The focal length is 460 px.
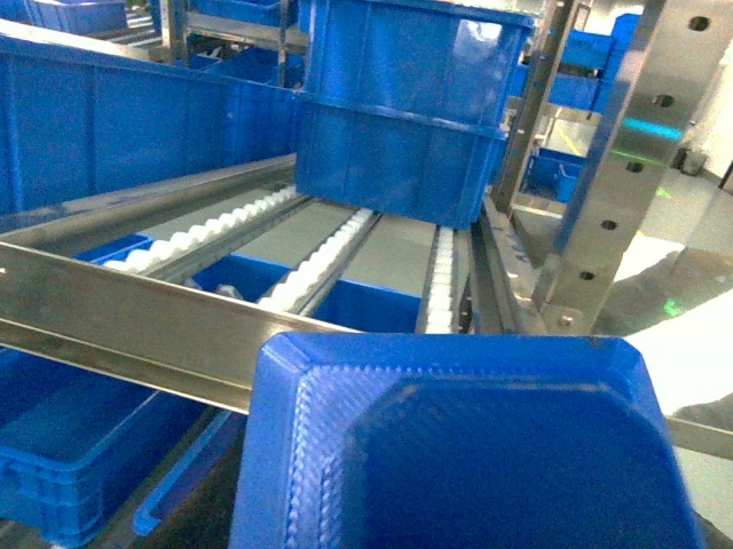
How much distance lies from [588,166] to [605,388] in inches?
14.76

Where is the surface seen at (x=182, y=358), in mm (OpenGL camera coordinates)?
(-154, -58, -366)

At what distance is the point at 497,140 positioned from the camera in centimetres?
72.3

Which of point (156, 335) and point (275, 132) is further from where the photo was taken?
point (275, 132)

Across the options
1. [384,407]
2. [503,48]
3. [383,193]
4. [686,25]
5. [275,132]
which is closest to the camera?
[384,407]

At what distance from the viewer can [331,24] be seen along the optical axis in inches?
28.27

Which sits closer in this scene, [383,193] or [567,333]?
[567,333]

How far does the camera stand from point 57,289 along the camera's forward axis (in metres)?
0.363

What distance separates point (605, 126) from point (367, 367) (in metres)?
0.379

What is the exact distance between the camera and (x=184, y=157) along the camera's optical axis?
2.356 ft

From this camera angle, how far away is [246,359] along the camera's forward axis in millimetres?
355

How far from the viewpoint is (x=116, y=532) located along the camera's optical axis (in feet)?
2.324

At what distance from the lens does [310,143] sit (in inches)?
31.02

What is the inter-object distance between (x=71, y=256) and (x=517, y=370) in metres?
0.507

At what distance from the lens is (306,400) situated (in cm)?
6.3

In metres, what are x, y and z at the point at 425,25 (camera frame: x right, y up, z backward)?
(0.073, 0.389, -0.688)

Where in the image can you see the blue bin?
(70, 458)

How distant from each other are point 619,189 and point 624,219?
0.088 ft
